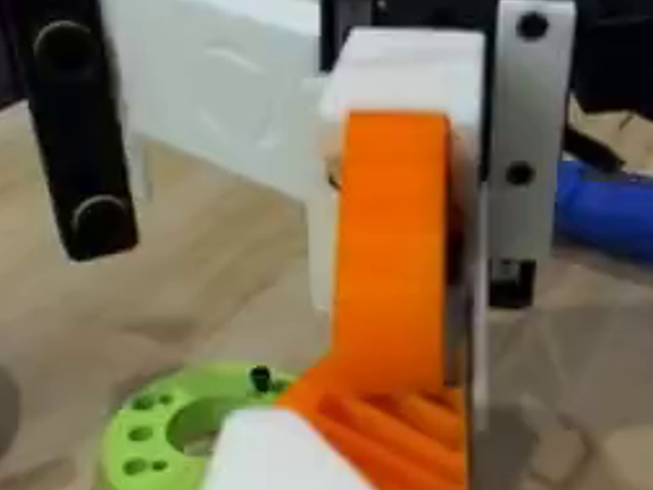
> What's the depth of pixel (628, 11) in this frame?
31.0 centimeters
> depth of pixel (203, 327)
49.1 centimeters
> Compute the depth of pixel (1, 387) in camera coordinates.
46.3 centimeters
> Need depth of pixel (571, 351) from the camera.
45.0 centimeters
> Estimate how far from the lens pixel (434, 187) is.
17.3 centimeters
